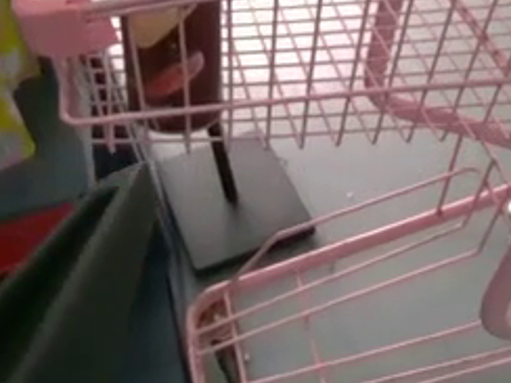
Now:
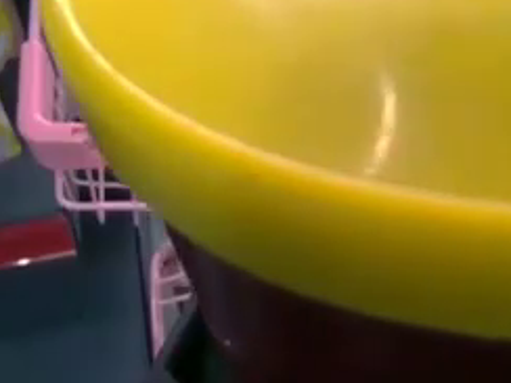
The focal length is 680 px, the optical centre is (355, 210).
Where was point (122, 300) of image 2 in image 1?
[158, 356]
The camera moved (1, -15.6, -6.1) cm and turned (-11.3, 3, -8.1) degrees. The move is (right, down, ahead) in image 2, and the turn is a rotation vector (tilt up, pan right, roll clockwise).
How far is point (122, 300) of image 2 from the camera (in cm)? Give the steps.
Same point in image 1: (158, 356)
Lens distortion: small
With the camera's turn undone = (158, 356) rotated by (11.3, -3, 8.1) degrees = (114, 190)
Shift in y = 190 - 300 = -110 px
Pixels from centre = 190 - 210 = -20 px
Depth = (focal length * move down - pixels from centre * move ahead) / shift = (680 * (-15.6) - (-20) * (-6.1)) / (-110) = (-10608 - 122) / (-110) = -10730 / (-110) = 97.5 cm
